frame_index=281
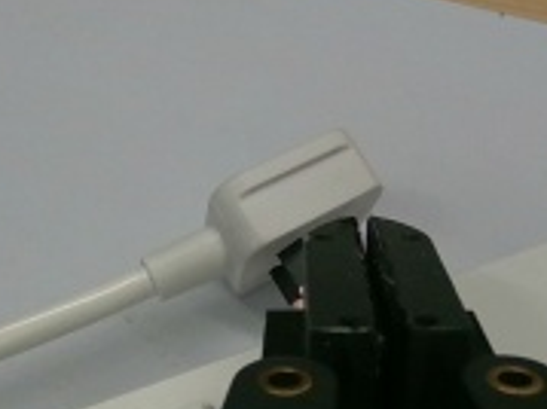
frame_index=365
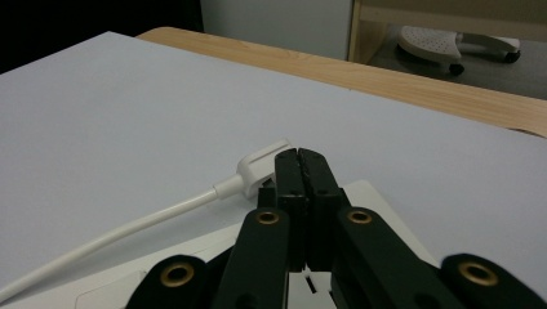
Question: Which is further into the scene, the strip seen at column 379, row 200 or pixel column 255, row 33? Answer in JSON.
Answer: {"value": "pixel column 255, row 33"}

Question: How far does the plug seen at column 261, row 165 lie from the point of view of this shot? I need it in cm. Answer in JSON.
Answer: {"value_cm": 16}

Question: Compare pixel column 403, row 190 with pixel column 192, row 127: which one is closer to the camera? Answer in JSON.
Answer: {"value": "pixel column 403, row 190"}

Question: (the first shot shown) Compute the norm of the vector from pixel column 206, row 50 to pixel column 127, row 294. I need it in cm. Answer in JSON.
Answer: {"value_cm": 13}

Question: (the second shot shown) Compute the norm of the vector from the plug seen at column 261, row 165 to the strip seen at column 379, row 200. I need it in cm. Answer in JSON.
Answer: {"value_cm": 7}

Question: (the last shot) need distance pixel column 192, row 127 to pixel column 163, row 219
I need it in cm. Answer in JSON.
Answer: {"value_cm": 11}

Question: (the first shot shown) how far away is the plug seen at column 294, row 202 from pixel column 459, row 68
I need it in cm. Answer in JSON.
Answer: {"value_cm": 11}

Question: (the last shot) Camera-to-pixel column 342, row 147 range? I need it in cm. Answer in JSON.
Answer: {"value_cm": 21}

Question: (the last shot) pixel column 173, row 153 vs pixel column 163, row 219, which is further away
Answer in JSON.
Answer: {"value": "pixel column 173, row 153"}

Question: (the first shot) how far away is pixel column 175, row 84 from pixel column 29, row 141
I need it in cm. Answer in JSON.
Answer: {"value_cm": 5}

